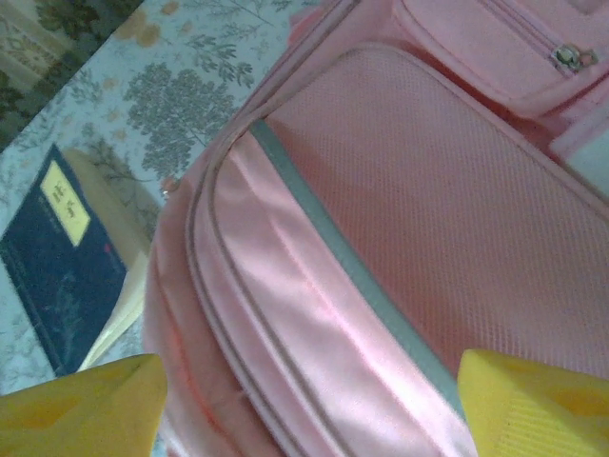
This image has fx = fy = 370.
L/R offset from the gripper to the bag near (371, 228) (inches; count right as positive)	1
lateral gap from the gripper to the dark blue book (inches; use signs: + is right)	-8
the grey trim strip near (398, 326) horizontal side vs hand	right
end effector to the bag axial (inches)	3
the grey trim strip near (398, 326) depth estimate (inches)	5
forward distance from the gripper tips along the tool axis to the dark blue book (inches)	8
